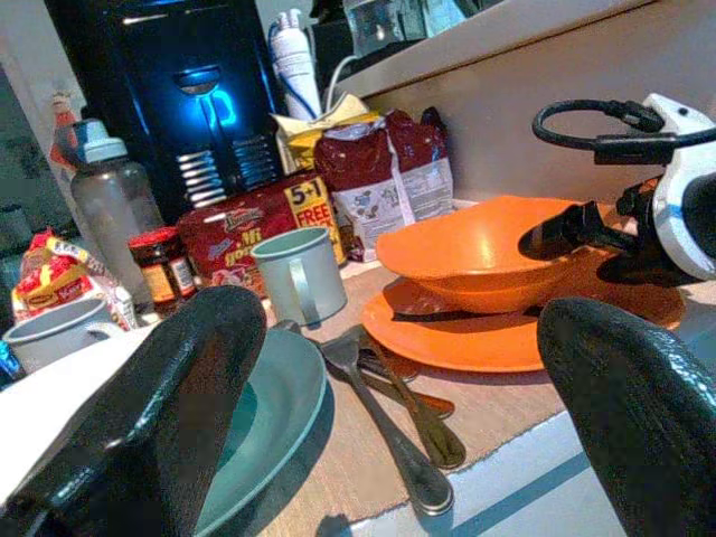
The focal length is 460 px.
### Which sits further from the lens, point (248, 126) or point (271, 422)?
point (248, 126)

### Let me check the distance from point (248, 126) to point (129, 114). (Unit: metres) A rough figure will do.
0.17 m

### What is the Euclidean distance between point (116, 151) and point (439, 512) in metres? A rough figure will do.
0.56 m

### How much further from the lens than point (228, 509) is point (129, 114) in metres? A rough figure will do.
0.43 m

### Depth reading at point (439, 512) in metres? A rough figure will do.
0.22 m

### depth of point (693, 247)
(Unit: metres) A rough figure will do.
0.23 m

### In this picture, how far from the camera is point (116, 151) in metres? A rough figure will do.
0.57 m

